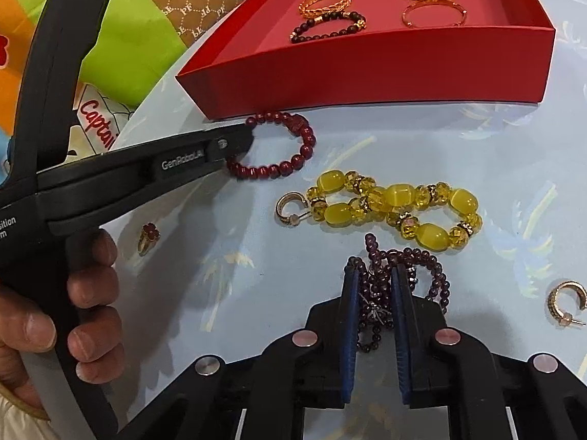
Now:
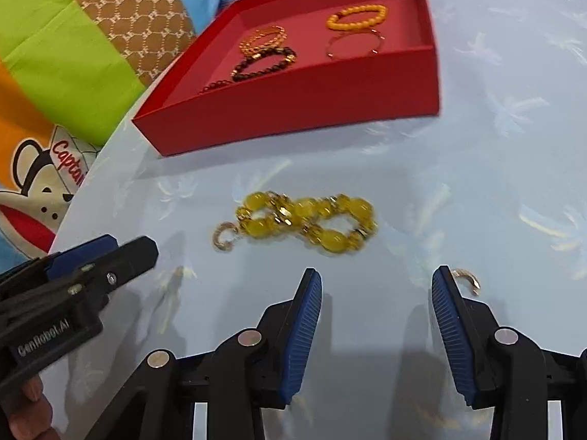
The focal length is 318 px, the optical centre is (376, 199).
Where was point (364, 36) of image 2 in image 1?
[443, 8]
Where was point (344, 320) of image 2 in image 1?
hidden
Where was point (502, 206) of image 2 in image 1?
out of view
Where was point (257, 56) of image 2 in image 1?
[319, 19]
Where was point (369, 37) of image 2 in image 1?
[448, 9]
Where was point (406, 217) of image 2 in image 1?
[513, 216]
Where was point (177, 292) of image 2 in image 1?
[227, 283]
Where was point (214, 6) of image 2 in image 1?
out of view
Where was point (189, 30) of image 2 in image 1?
out of view
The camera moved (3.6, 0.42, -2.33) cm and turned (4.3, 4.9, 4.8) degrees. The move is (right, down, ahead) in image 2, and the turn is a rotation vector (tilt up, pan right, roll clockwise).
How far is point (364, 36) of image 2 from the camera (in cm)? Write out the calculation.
In image 1: (443, 8)
Lens distortion: too large to triangulate
Estimated depth ~ 27.8 cm
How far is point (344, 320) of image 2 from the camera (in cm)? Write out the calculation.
In image 1: hidden, so can't triangulate
Estimated depth ~ 13.8 cm
